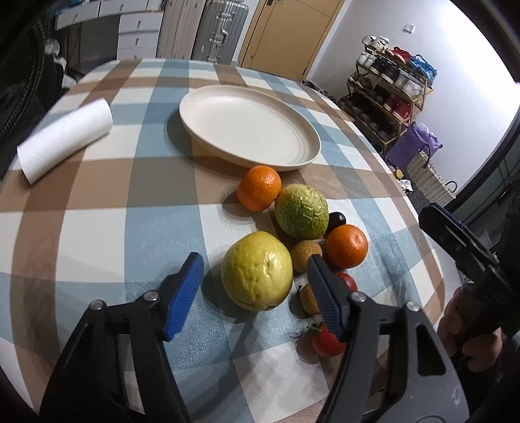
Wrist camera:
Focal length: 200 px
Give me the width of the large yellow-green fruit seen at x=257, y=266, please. Approximately 4.6 cm.
